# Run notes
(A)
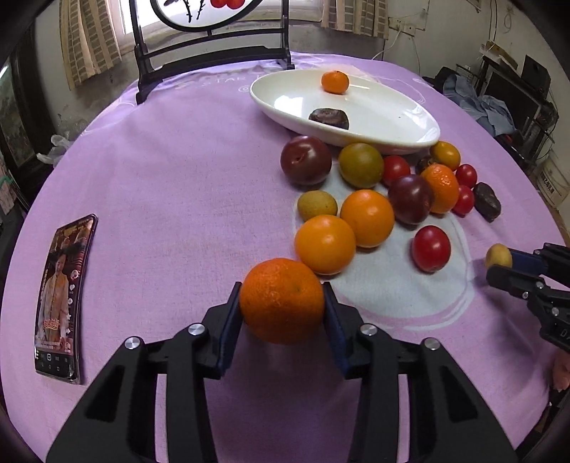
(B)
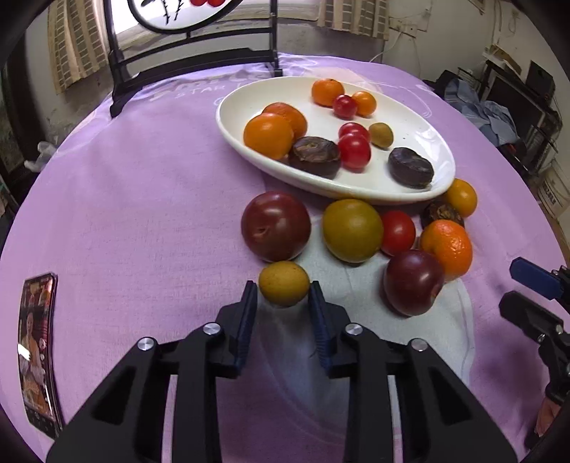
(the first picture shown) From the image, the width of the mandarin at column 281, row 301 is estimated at 4cm.
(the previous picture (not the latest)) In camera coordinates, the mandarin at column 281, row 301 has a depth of 9cm.
